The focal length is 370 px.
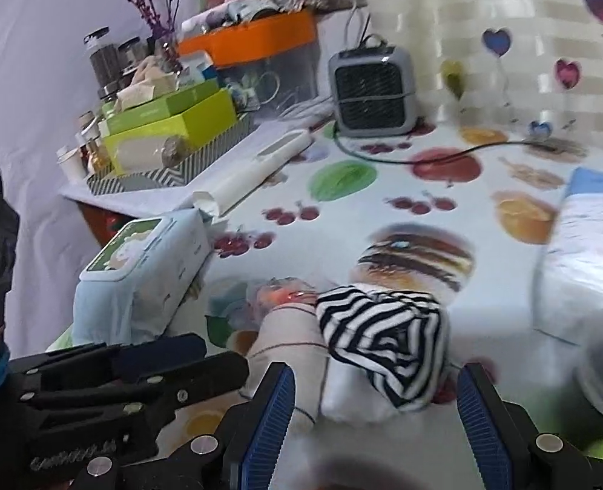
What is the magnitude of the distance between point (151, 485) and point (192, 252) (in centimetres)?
29.5

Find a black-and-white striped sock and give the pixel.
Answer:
(387, 341)

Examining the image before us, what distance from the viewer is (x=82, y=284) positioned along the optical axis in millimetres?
286

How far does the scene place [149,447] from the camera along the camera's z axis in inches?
4.21

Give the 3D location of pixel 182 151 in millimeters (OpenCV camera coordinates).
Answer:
(-201, -154, 586)

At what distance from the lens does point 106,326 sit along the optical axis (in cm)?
26.9

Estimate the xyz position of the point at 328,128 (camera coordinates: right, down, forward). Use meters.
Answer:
(0.040, -0.198, 0.609)

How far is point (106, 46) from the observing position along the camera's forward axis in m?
0.894

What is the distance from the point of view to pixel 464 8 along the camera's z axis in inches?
18.23

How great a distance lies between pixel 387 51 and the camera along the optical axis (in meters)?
0.445

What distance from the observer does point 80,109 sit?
91.7cm

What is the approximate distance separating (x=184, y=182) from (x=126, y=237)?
266 millimetres

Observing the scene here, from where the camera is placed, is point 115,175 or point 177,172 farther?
point 115,175

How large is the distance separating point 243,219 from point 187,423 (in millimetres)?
245

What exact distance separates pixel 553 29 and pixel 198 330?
2.030 ft

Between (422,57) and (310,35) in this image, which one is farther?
(310,35)

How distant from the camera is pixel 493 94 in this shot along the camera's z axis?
20.22 inches

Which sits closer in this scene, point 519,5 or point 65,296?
point 519,5
